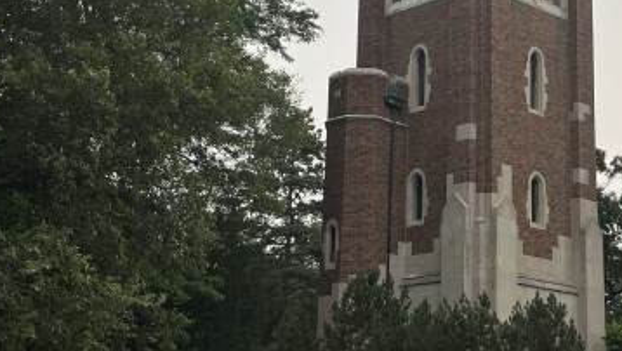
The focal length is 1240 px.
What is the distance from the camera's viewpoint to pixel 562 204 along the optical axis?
3475cm

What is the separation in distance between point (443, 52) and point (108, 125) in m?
17.9

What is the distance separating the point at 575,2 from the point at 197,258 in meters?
18.9

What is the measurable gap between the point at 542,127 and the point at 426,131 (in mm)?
3407

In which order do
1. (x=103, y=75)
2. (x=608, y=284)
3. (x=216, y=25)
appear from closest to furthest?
(x=103, y=75)
(x=216, y=25)
(x=608, y=284)

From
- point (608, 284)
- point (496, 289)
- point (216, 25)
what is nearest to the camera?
point (216, 25)

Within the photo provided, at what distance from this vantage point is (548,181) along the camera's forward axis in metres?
34.4

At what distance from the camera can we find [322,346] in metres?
22.7

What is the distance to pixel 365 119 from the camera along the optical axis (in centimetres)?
3377

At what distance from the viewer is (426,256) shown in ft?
109

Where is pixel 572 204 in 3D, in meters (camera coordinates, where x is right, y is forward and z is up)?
(7.45, 34.90, -0.85)

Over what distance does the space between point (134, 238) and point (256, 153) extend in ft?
26.0

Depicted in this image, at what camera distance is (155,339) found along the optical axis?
23650 mm

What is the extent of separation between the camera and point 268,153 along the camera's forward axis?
2947 centimetres

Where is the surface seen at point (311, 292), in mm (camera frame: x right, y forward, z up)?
(63, 38801, -3604)

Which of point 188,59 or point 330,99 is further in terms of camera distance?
point 330,99

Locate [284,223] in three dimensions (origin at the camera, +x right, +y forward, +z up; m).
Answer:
(-0.87, 42.03, -1.58)

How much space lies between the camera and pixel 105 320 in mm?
18057

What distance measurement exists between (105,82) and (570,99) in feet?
68.9

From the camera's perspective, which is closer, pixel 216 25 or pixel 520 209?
pixel 216 25

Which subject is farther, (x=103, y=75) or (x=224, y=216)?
(x=224, y=216)

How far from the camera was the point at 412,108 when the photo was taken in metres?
34.9

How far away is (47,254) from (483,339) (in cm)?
851
